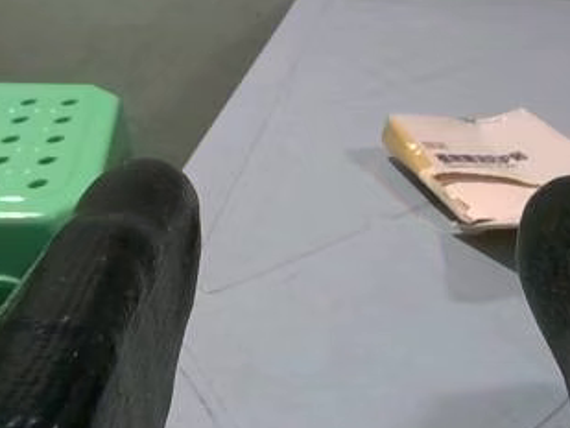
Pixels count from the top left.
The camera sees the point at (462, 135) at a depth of 384 millimetres.
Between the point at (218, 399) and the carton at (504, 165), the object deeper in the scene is the carton at (504, 165).
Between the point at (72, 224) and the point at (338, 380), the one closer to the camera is the point at (72, 224).
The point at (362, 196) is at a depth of 349 millimetres.
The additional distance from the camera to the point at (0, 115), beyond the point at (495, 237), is 407 millimetres.
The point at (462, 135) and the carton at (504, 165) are 29 millimetres apart.
